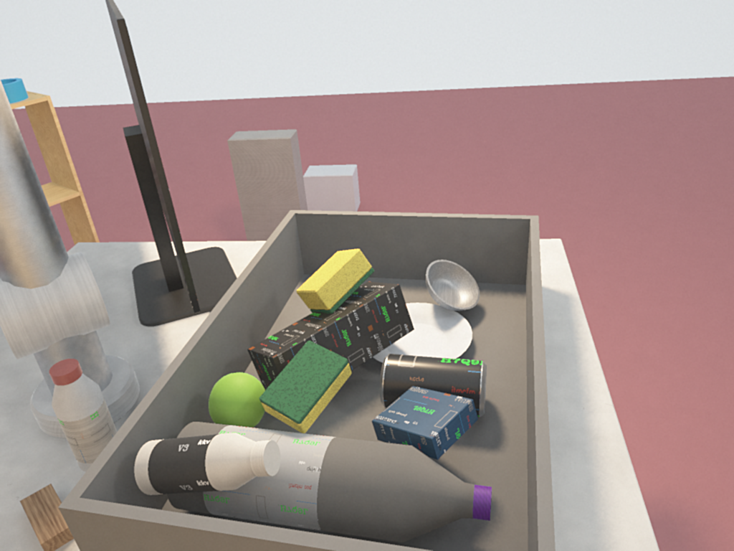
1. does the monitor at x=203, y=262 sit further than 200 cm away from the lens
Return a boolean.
false
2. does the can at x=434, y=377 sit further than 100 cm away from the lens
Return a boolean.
false
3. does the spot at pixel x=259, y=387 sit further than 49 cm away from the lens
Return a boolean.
true
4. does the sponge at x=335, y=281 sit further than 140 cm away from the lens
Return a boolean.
false
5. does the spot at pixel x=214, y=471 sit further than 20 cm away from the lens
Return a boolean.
true
